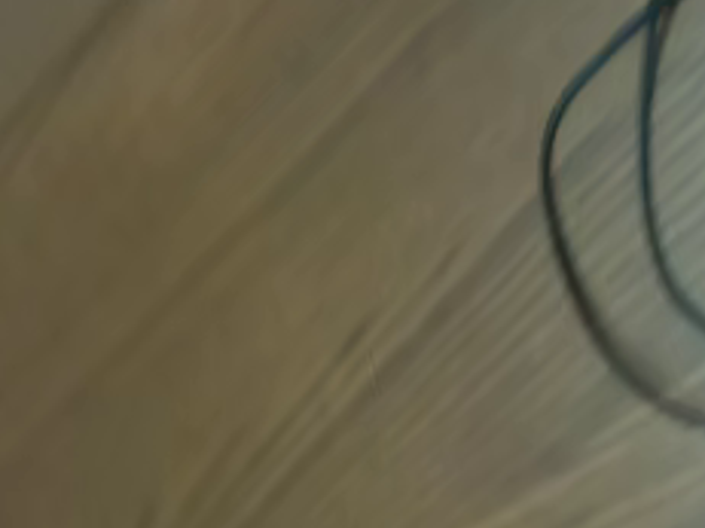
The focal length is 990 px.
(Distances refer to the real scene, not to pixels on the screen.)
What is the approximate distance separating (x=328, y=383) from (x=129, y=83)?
21.9cm

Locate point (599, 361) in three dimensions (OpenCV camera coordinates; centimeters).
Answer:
(11.5, 4.5, 44.9)

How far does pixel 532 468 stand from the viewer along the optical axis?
1.529 ft

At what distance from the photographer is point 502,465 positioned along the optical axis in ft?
1.562

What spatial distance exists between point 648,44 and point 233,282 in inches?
10.36

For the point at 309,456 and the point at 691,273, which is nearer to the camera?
the point at 691,273

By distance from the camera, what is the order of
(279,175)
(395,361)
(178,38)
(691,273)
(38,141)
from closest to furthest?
(691,273) < (395,361) < (279,175) < (178,38) < (38,141)

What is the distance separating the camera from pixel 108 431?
62.7 centimetres

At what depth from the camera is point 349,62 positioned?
0.535 m

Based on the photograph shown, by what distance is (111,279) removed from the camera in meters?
0.629

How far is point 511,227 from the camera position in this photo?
47.8cm

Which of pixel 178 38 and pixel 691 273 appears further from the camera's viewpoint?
pixel 178 38

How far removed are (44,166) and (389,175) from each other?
0.819ft

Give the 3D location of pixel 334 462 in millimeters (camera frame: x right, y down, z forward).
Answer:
(-8, 106, 533)

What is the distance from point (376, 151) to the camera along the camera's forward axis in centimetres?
52.4

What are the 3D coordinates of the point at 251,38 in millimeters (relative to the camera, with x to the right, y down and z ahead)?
(-50, -122, 573)

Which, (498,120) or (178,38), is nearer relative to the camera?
(498,120)

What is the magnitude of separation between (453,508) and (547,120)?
7.75 inches

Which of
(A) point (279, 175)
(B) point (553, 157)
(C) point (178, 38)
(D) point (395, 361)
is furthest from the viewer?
(C) point (178, 38)

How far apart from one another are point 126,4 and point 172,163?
99 mm

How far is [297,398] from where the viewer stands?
54.8cm

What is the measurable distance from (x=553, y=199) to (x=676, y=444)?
0.421ft

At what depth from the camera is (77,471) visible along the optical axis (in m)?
0.641
